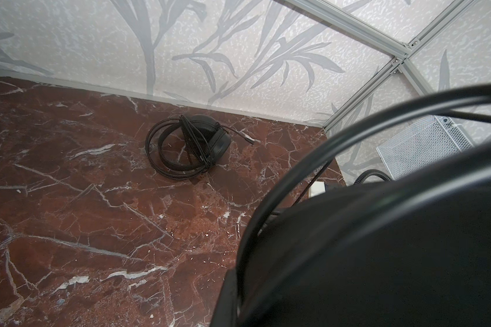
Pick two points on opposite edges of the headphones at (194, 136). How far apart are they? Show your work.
Physical size ≈ 15.2 cm
Edges: (186, 116), (208, 168)
Size in the image = √((208 - 186)² + (168 - 116)²) = 56 px
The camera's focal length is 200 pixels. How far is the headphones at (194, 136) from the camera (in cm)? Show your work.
Distance = focal length × physical size / size in the image = 200 × 15.2 / 56 = 54.3 cm
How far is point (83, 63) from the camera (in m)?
0.54
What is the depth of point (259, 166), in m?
0.70
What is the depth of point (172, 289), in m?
0.44
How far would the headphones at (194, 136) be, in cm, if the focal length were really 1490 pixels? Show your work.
Distance = focal length × physical size / size in the image = 1490 × 15.2 / 56 = 404.4 cm
